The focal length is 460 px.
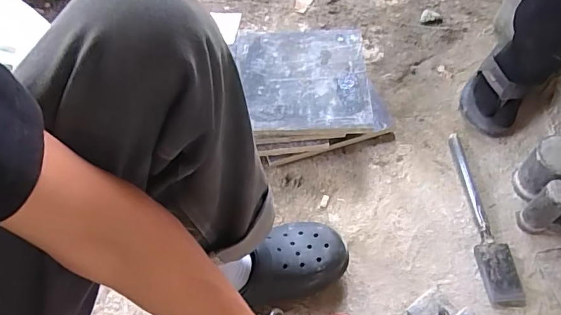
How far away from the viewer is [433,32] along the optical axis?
1080mm

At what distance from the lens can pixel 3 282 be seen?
0.356 meters

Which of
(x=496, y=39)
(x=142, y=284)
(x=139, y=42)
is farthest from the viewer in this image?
(x=496, y=39)

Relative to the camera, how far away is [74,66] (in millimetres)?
315

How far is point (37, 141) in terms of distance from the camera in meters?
0.280

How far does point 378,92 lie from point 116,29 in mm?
703

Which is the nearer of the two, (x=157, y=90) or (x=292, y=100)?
(x=157, y=90)

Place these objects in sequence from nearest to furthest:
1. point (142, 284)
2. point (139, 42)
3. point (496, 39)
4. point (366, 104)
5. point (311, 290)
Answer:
1. point (139, 42)
2. point (142, 284)
3. point (311, 290)
4. point (366, 104)
5. point (496, 39)

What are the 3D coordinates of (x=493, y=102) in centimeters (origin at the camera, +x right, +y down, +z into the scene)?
(41.8, -10.8, 88.9)

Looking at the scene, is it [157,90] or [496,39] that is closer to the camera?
[157,90]

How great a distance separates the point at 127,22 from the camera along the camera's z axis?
0.311 metres

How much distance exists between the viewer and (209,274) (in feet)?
1.293

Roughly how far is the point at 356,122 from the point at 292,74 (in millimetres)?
161

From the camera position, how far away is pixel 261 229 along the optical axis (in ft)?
1.932

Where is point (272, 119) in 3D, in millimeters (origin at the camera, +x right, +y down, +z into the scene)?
(-13, -68, 807)

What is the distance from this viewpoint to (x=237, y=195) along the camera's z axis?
0.508 m

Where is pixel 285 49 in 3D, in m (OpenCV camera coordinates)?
(0.010, -0.213, 0.900)

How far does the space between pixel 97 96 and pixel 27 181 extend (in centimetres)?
8.2

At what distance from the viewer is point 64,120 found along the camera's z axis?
0.327 m

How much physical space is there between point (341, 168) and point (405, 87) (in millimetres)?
250

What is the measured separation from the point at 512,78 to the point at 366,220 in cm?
40.4

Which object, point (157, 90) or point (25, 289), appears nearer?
point (157, 90)

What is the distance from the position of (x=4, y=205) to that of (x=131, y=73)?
11.6 centimetres
